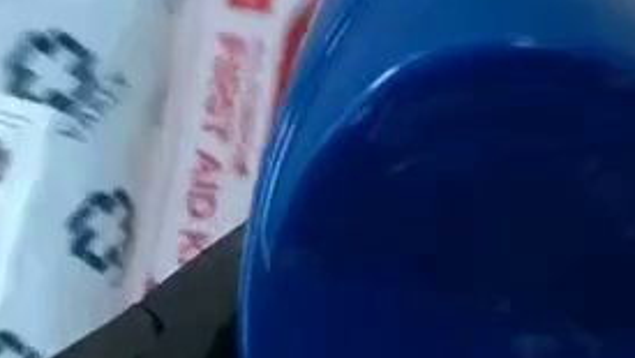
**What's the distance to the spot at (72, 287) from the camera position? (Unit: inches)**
Roughly 8.4 inches from the viewpoint.

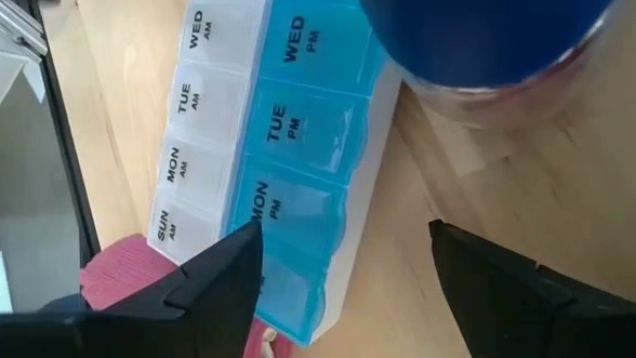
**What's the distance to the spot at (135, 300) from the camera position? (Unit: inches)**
Roughly 2.4 inches from the viewpoint.

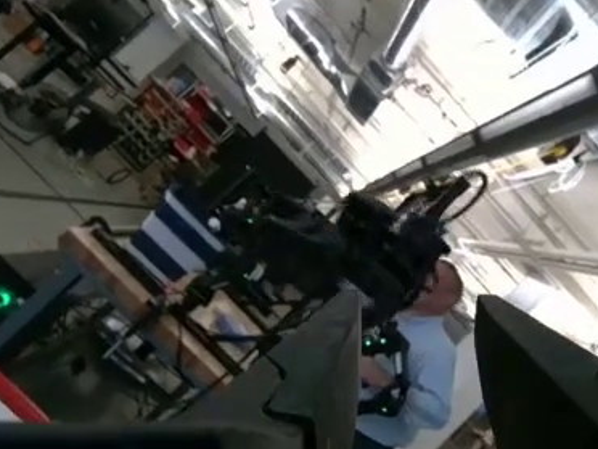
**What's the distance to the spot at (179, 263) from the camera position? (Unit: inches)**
Roughly 80.9 inches from the viewpoint.

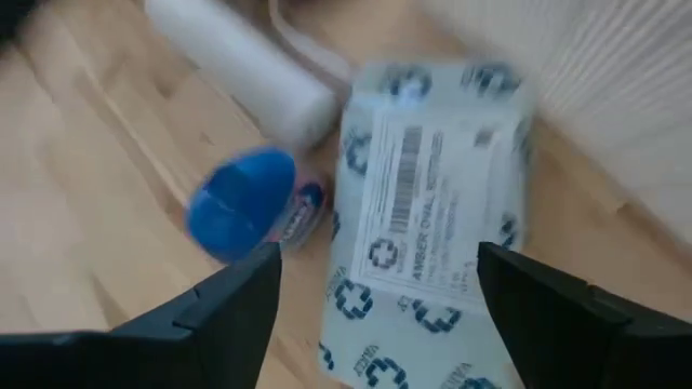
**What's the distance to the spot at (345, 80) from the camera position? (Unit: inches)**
Roughly 10.0 inches from the viewpoint.

